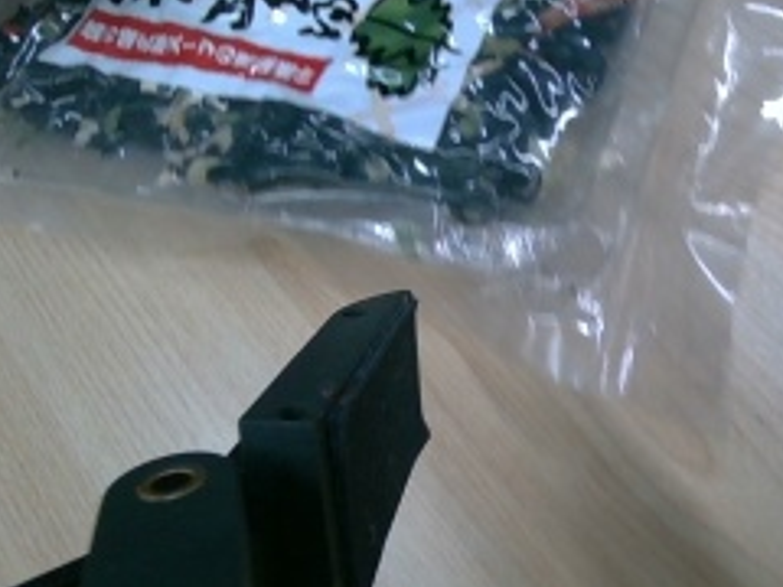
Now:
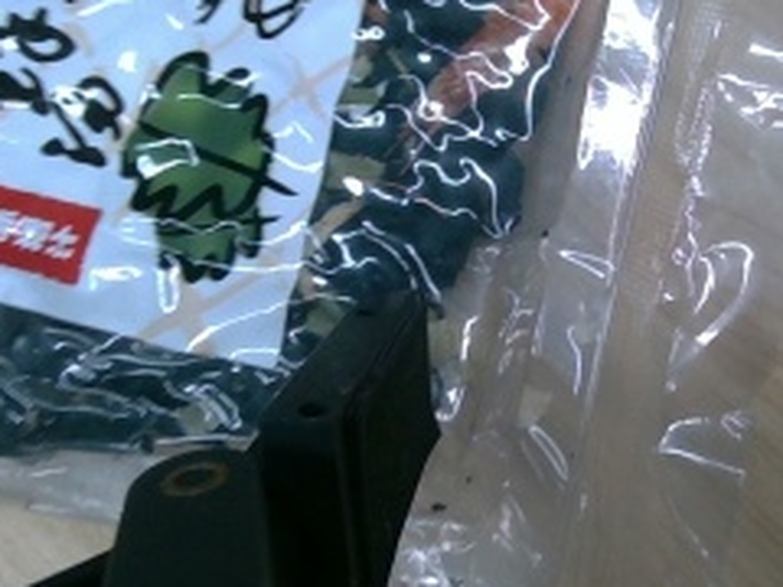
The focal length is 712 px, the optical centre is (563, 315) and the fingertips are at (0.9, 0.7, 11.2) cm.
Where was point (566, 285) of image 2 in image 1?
[628, 127]
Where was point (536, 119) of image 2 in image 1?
[617, 32]
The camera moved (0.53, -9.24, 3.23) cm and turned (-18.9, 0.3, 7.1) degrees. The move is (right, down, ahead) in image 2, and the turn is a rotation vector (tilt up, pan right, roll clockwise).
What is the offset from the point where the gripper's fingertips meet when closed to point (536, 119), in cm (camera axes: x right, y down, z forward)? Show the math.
In image 1: (617, 32)
Lens distortion: small
With the camera's turn undone = (617, 32) rotated by (18.9, -0.3, -7.1) degrees = (565, -300)
Parallax in y = -300 − 119 = -419 px
Pixels from centre = -300 − 315 = -615 px
Depth = (focal length × move down − pixels from centre × move ahead) / parallax = (712 × (-9.24) − (-615) × 3.23) / (-419) = (-6578.88 − (-1986.45)) / (-419) = -4592.43 / (-419) = 11.0 cm
Right of the camera = (x − centre x) × depth / focal length = (536 − 563) × 11.0 / 712 = -0.4 cm
Down from the camera = (y − centre y) × depth / focal length = (119 − 315) × 11.0 / 712 = -3.0 cm
From the fingertips = (right, down, depth) − fingertips = (-0.4, -3.0, 11.0) − (0.9, 0.7, 11.2) = (-1.3, -3.7, -0.2) cm
Is that point where the fingertips would close? no
